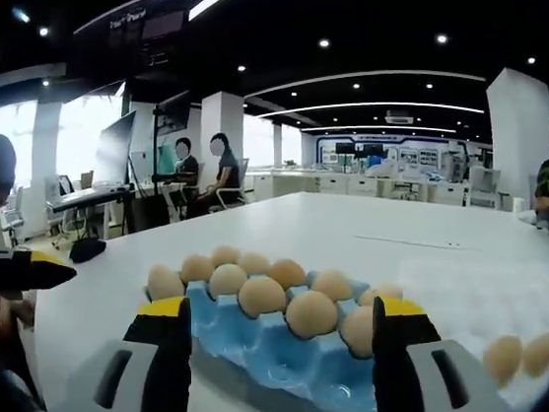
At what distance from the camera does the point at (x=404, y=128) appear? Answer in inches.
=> 202.7 inches
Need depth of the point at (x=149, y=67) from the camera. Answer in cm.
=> 49.8 centimetres
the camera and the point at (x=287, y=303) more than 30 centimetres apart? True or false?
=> False
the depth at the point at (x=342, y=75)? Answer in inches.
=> 133.8 inches
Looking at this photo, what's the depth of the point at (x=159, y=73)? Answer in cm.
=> 299.7 centimetres
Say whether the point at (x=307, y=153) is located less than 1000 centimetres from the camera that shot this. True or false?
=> True
